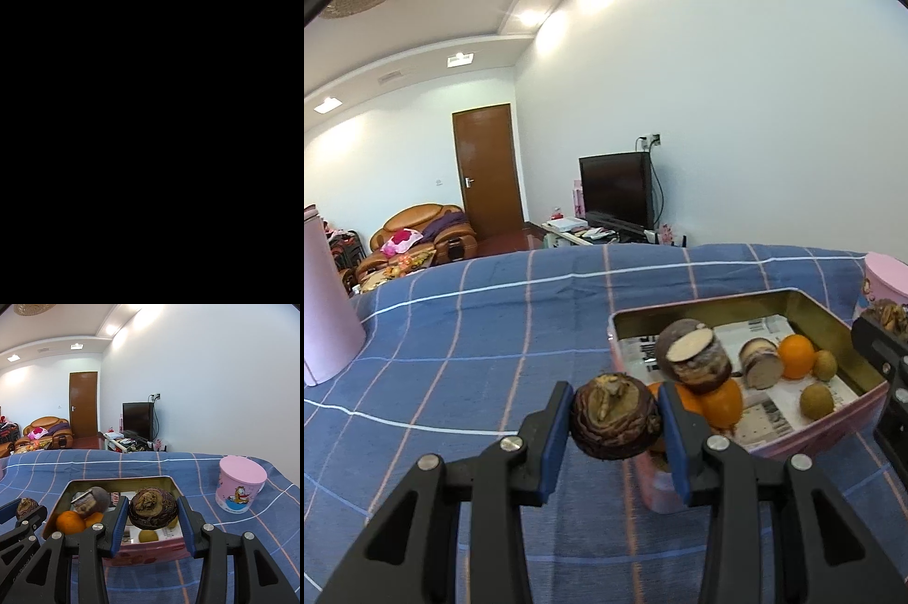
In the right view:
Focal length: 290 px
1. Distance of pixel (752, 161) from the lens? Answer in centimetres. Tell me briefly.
The camera is separated from pixel (752, 161) by 98.5 cm.
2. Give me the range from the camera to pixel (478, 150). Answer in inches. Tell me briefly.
The depth of pixel (478, 150) is 135.4 in.
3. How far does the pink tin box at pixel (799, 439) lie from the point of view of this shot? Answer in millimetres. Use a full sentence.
The depth of the pink tin box at pixel (799, 439) is 110 mm.
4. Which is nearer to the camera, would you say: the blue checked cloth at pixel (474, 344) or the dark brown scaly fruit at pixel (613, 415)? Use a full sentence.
Comparing the blue checked cloth at pixel (474, 344) with the dark brown scaly fruit at pixel (613, 415), the nearer to the camera is the dark brown scaly fruit.
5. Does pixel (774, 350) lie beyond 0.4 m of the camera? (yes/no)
No
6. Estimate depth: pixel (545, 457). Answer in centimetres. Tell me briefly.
From the lens, pixel (545, 457) is about 7.1 cm away.
